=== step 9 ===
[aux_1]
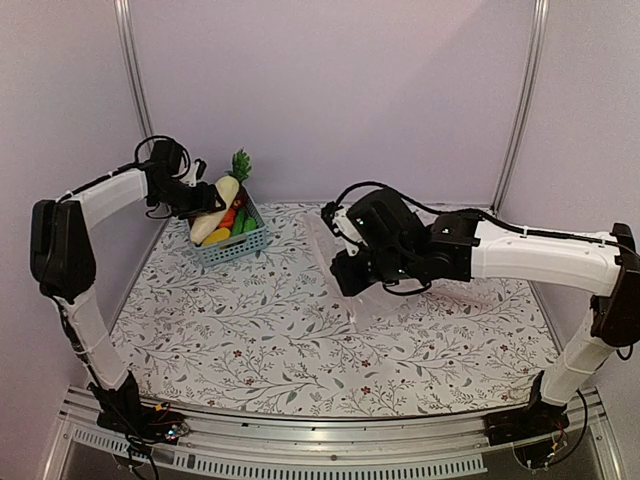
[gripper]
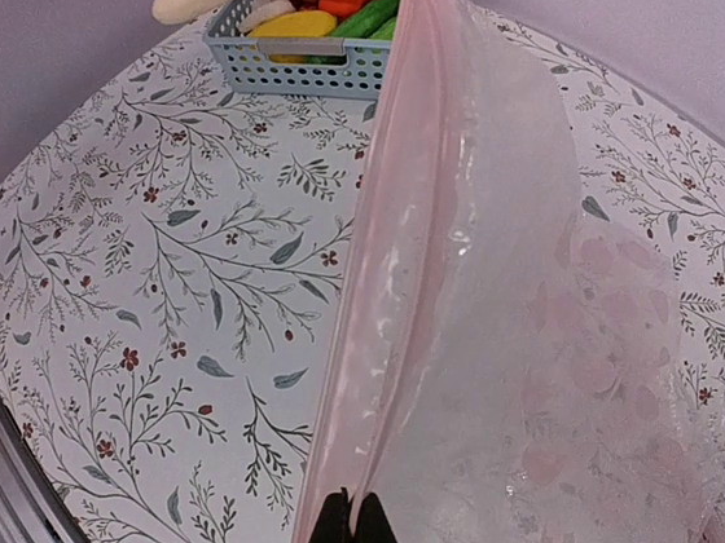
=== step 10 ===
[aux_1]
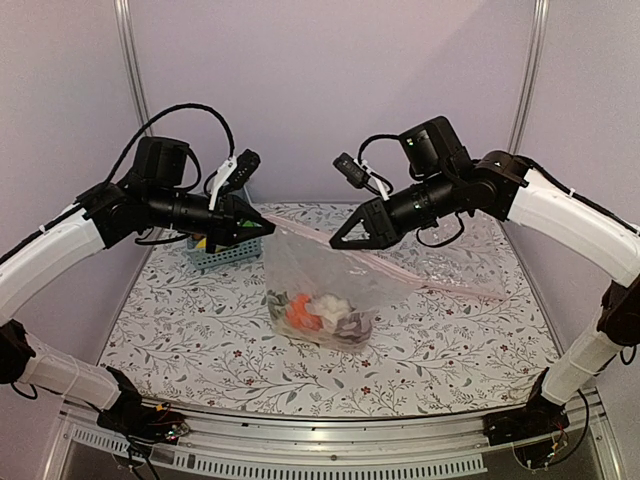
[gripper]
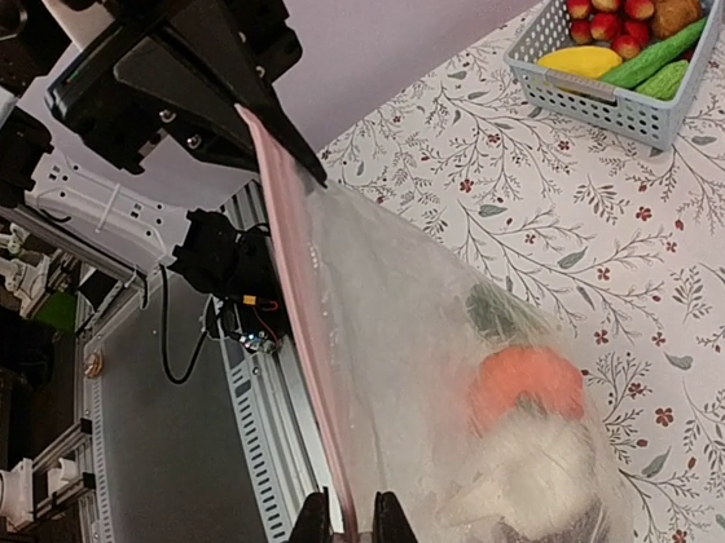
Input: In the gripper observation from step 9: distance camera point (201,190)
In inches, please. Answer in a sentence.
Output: The camera sees point (201,190) at a depth of 15 inches.
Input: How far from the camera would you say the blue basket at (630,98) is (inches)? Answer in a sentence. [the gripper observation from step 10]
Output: The depth of the blue basket at (630,98) is 14 inches.
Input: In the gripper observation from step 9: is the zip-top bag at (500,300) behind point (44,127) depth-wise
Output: No.
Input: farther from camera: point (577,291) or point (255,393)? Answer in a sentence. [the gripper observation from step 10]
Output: When point (577,291) and point (255,393) are compared by camera distance, the farther is point (255,393).
